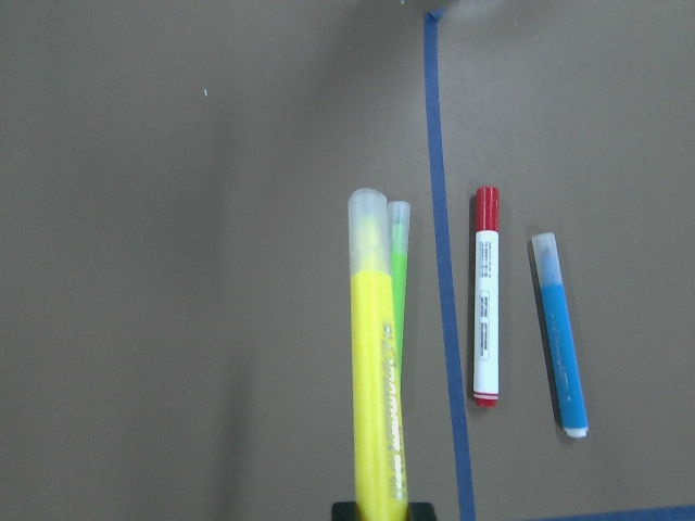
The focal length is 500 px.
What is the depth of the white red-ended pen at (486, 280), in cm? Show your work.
Real size ≈ 14.7 cm
Edge pixels: (485, 406), (487, 187)
Apparent size = sqrt((487 - 485)^2 + (406 - 187)^2) = 219 px
Distance from the camera = focal length * real size / apparent size = 500 * 14.7 / 219 = 33.6 cm
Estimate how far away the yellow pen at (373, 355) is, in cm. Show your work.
Real size ≈ 1.4 cm
Edge pixels: (353, 356), (395, 354)
Apparent size = sqrt((395 - 353)^2 + (356 - 354)^2) = 42 px
Distance from the camera = focal length * real size / apparent size = 500 * 1.4 / 42 = 16.7 cm
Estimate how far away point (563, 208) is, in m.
0.364
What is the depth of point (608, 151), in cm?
37.4
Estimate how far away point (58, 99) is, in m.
0.341
